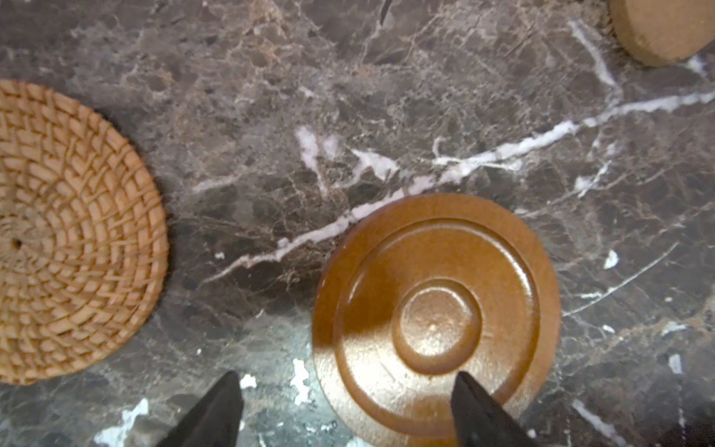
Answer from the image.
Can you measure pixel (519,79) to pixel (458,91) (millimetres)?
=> It comes to 27 millimetres.
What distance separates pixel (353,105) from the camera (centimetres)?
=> It's 11.7 centimetres away.
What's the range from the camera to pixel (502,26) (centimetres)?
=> Roughly 12.2 centimetres.
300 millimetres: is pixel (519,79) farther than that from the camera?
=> no
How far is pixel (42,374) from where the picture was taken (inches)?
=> That's 4.2 inches.
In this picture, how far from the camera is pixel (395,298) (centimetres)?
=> Depth: 11.9 centimetres.
